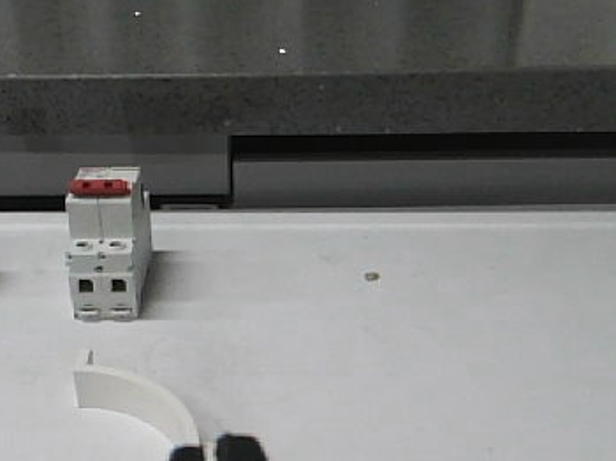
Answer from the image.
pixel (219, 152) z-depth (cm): 56.3
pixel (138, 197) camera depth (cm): 46.2
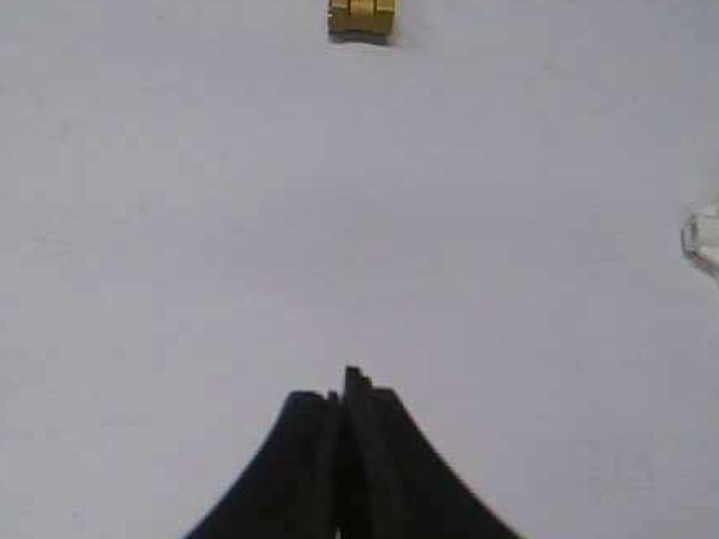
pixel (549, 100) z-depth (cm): 43.5
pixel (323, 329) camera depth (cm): 34.6
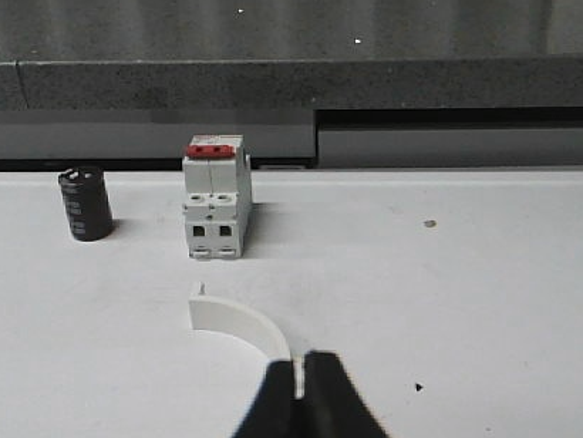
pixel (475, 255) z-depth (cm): 46.5
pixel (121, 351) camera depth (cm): 39.5
